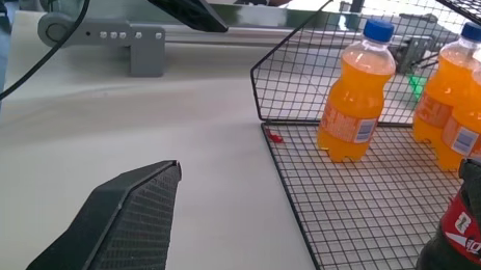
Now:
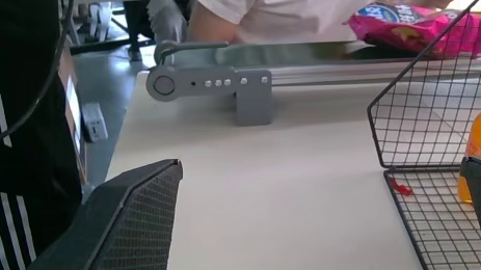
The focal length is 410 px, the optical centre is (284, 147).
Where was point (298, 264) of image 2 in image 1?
[191, 195]
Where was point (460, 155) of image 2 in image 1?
[320, 113]
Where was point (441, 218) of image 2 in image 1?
[302, 161]
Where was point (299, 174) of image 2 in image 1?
[190, 124]
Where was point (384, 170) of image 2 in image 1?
[262, 123]
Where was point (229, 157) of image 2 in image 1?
[124, 105]
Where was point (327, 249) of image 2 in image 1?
[214, 184]
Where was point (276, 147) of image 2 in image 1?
[168, 99]
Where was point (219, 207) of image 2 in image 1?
[119, 149]
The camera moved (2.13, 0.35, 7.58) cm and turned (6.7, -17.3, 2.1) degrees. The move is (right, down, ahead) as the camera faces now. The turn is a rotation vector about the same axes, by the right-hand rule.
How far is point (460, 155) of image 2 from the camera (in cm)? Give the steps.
In image 1: (320, 113)
Lens distortion: small
Corrected for the turn = (320, 113) rotated by (-6.7, 17.3, -2.1) degrees = (452, 157)
Shift in x = 452 - 460 = -8 px, too small to triangulate
Depth ~ 44.2 cm
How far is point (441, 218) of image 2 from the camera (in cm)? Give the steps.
In image 1: (302, 161)
Lens distortion: small
Corrected for the turn = (302, 161) rotated by (-6.7, 17.3, -2.1) degrees = (434, 209)
Shift in y = 209 - 218 = -9 px, too small to triangulate
Depth ~ 35.6 cm
